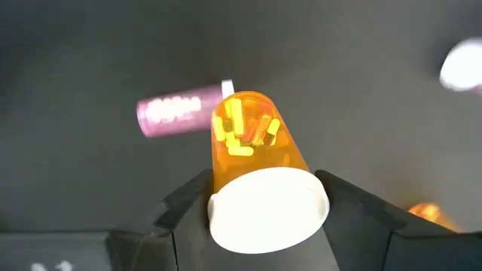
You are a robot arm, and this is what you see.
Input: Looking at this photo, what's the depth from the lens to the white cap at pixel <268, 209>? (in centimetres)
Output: Depth: 8.5 centimetres.
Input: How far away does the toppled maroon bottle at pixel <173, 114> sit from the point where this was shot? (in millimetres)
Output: That's 156 millimetres.
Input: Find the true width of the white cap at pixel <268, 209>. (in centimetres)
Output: The white cap at pixel <268, 209>: about 4.2 centimetres.
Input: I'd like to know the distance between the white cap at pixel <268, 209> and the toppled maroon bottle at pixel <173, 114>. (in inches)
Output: Best guess: 3.8 inches.
